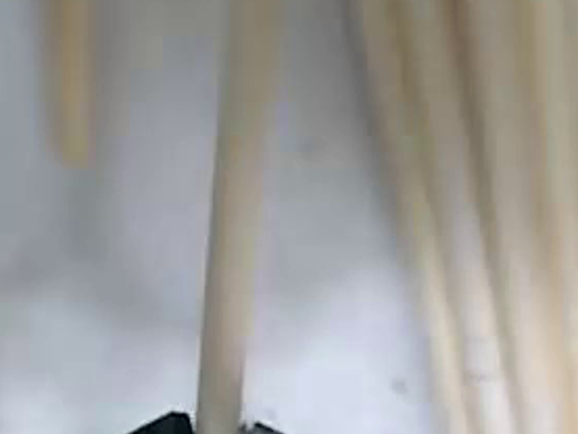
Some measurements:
depth reading for point column 324, row 136 - 5.0 inches.
point column 19, row 17 range from camera - 5.0 inches.
point column 228, row 201 range from camera - 5.2 inches.
range to point column 572, row 263 - 5.1 inches.
point column 528, row 142 depth value - 5.0 inches.
estimated 3D distance, point column 572, row 263 to point column 61, row 153 - 2.8 inches.
depth to point column 391, row 349 - 5.5 inches.
